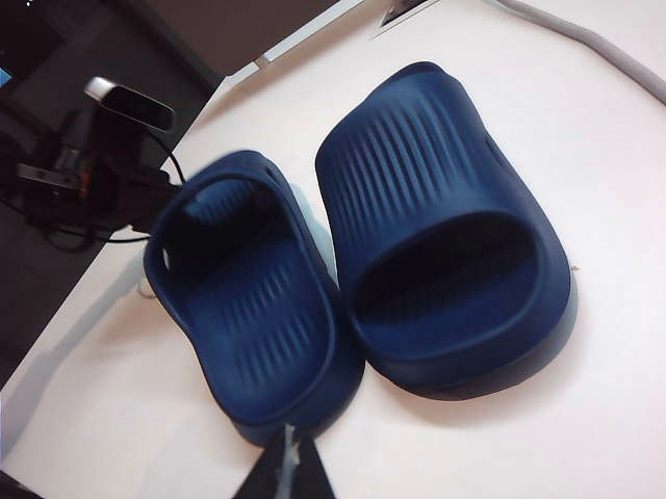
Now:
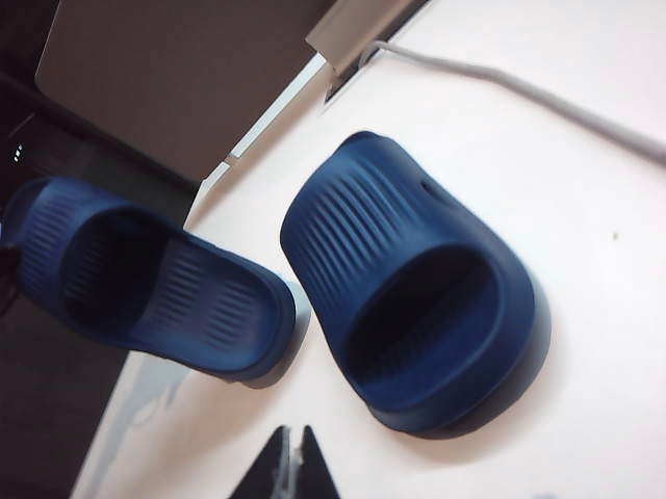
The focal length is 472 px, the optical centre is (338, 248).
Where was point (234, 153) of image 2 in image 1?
[267, 56]
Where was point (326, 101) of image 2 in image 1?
[383, 24]
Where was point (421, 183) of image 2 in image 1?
[485, 140]
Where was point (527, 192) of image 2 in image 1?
[588, 180]
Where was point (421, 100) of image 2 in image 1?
[493, 51]
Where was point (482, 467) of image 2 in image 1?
[467, 436]
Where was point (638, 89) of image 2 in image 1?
out of view
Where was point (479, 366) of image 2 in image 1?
[497, 341]
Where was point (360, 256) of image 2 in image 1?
[401, 198]
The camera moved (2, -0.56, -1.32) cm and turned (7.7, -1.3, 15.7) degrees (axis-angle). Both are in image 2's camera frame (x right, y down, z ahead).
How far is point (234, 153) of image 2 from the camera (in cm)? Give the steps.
Match in image 1: (267, 56)
Lens distortion: small
Without the rotation = (267, 56) rotated by (-7.7, 1.3, -15.7) degrees = (242, 150)
Disparity in x = 242 − 234 = 8 px, too small to triangulate
Depth by eye ≈ 91.8 cm
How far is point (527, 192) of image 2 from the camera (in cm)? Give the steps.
Match in image 1: (588, 180)
Lens distortion: small
Without the rotation = (588, 180) rotated by (-7.7, 1.3, -15.7) degrees = (578, 177)
Disparity in x = 578 − 527 = 51 px
Pixels from centre = 578 − 338 = 240 px
Depth = (focal length × move right − pixels from centre × move ahead) ÷ disparity = (472 × 2 − 240 × (-1.32)) ÷ 51 = (944 − (-316.8)) ÷ 51 = 1260.8 ÷ 51 = 24.7 cm
